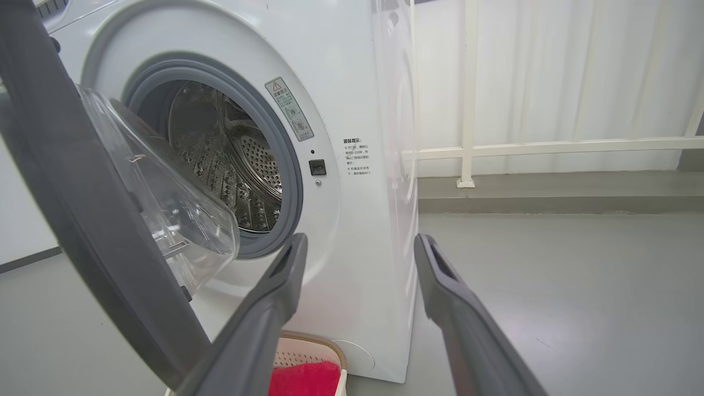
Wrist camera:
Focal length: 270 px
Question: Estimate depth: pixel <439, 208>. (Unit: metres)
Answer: 1.100

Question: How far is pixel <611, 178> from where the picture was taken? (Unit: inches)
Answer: 40.1

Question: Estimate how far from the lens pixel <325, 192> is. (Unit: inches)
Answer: 15.1

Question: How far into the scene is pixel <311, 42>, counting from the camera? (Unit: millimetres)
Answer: 290

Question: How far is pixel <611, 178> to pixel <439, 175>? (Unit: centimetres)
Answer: 66.9

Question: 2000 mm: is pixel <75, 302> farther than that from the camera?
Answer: No.

